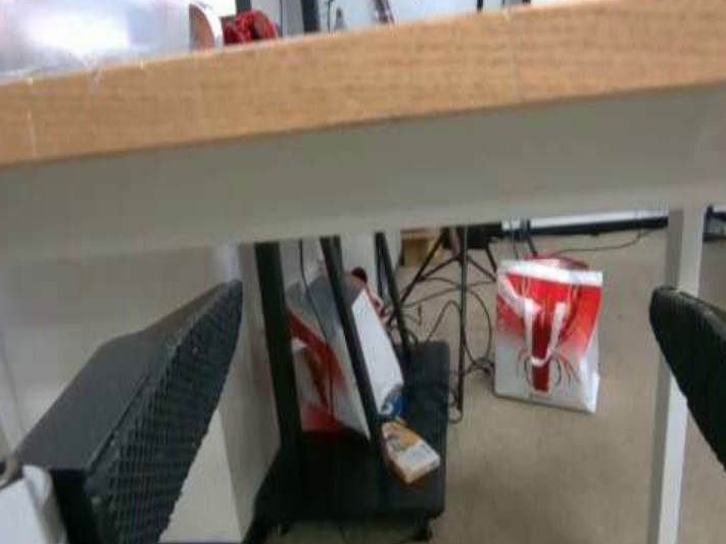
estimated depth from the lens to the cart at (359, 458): 119.1 centimetres
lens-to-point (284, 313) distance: 106.8 centimetres
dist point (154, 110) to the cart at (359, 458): 110.4 centimetres
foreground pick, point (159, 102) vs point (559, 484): point (159, 102)
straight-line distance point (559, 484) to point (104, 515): 123.0 centimetres
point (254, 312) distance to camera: 116.6 centimetres
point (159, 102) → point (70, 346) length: 102.2 centimetres
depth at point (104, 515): 6.9 centimetres
